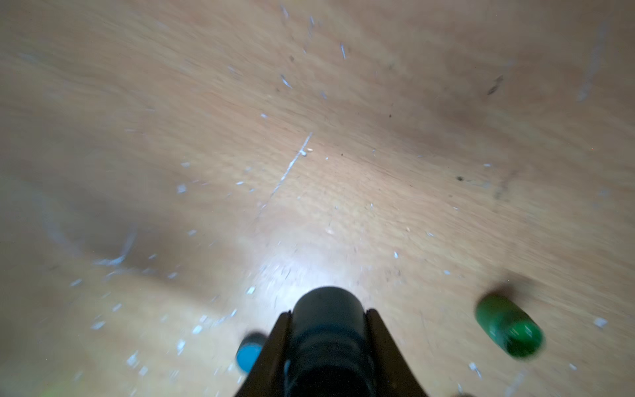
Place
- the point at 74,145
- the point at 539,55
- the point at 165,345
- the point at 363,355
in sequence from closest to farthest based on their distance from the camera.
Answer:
the point at 363,355
the point at 539,55
the point at 74,145
the point at 165,345

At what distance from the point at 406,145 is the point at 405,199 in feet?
0.138

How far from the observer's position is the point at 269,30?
0.176 m

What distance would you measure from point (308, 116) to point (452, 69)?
11.7 cm

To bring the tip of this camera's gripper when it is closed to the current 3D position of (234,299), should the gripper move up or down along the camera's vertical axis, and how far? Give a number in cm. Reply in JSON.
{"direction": "down", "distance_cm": 4.1}

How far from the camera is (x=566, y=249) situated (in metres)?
0.187

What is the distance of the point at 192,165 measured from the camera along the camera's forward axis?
19.5 centimetres

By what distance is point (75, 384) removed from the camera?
237 mm

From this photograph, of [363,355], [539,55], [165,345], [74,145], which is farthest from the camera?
[165,345]

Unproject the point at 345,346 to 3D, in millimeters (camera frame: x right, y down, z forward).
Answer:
(7, 43, 68)

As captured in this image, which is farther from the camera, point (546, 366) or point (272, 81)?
point (546, 366)

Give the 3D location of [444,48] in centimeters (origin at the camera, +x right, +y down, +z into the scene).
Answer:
(9.4, -10.6, 17.0)

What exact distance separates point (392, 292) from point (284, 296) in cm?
9.9

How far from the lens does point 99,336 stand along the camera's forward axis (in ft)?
0.742

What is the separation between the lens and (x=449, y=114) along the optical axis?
177 mm

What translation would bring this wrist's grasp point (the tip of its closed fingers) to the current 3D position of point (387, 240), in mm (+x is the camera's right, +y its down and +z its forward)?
(57, -15, 99)

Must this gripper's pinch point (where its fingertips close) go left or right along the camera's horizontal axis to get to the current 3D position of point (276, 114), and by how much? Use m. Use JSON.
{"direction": "left", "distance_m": 0.037}

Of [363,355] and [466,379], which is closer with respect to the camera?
[363,355]

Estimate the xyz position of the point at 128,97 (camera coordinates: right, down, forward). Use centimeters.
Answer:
(-16.5, -7.9, 18.9)

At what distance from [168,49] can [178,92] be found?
1.23 inches

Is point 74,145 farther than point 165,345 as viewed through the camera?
No

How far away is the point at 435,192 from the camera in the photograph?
18.6 cm

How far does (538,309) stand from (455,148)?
15.5cm

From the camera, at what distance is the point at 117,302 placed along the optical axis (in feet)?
0.719

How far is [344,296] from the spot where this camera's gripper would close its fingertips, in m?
0.018

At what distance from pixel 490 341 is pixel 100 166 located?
38.3 centimetres

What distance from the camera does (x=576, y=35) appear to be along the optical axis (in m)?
0.165
